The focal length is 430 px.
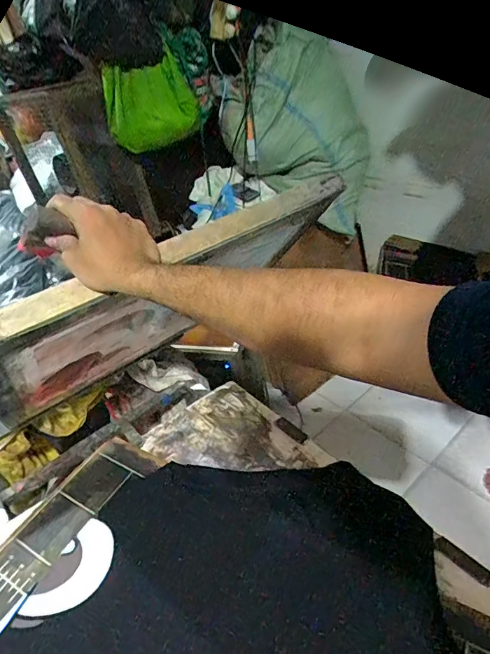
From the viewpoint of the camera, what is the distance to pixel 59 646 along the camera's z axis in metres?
0.62

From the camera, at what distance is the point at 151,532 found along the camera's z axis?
29.39 inches

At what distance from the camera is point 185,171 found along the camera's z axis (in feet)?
4.95

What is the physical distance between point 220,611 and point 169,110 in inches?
50.38

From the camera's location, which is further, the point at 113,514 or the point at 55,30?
the point at 55,30

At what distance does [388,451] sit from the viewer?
156.6 centimetres

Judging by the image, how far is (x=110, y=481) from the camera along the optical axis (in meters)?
0.83

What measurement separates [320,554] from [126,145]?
127.3cm

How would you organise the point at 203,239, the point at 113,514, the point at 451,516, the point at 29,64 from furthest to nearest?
1. the point at 451,516
2. the point at 29,64
3. the point at 113,514
4. the point at 203,239

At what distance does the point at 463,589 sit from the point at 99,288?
0.65 meters

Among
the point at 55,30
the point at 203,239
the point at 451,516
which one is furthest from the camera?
the point at 451,516

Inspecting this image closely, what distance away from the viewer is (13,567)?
708mm

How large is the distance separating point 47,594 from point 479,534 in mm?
1462

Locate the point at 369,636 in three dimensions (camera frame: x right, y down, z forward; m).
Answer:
(0.170, 0.421, 0.583)

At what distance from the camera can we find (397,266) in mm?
1771

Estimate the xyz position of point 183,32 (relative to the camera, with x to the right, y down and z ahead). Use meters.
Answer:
(-0.170, -0.815, 1.187)

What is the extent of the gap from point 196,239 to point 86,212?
13.0 cm

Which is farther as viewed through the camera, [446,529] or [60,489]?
[446,529]

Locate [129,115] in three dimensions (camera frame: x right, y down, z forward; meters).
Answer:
(-0.361, -0.664, 1.345)

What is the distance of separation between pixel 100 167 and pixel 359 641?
1530 mm

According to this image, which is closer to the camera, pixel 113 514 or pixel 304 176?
pixel 113 514

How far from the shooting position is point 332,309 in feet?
1.03

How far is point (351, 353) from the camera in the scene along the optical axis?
1.028ft
